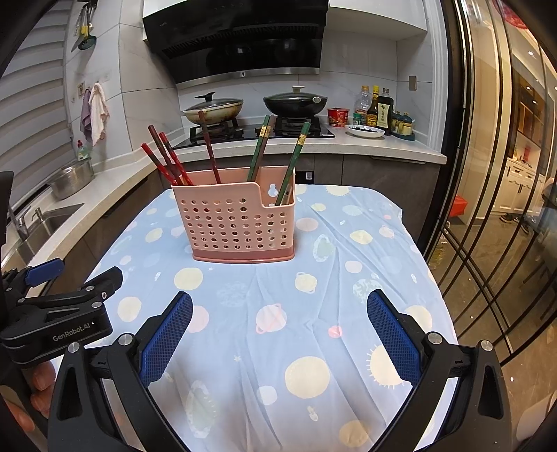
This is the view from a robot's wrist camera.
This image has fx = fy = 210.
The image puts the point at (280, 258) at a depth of thirty-six centimetres.
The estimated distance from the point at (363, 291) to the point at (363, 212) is twenty-three centimetres.
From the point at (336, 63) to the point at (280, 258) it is one hundred thirty centimetres.
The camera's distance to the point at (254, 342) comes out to twenty-five centimetres.
